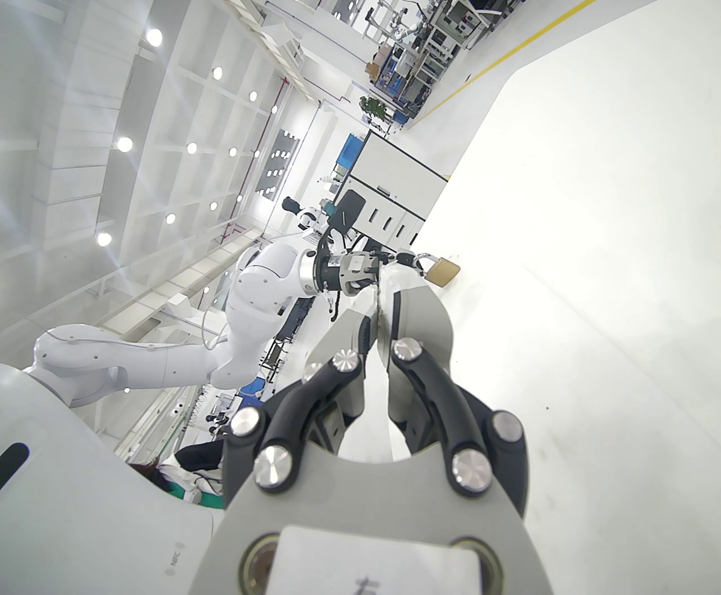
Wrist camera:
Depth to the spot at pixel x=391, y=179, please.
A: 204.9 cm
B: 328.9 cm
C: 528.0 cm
A
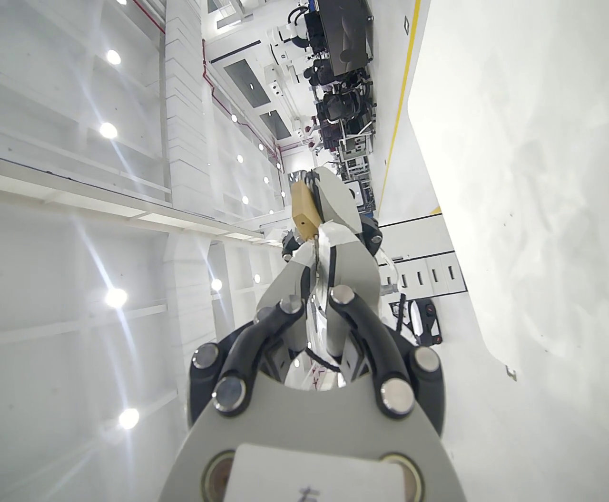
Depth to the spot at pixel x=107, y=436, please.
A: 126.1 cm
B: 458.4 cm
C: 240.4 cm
C
